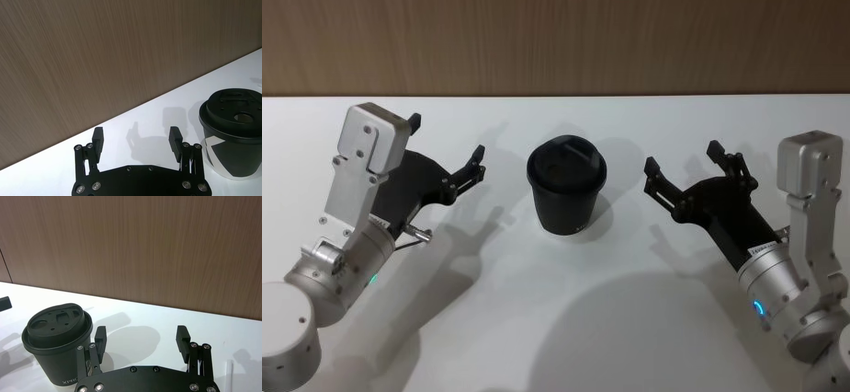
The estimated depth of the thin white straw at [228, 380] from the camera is 26cm.
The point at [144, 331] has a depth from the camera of 37cm.
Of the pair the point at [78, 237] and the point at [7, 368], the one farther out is the point at [78, 237].
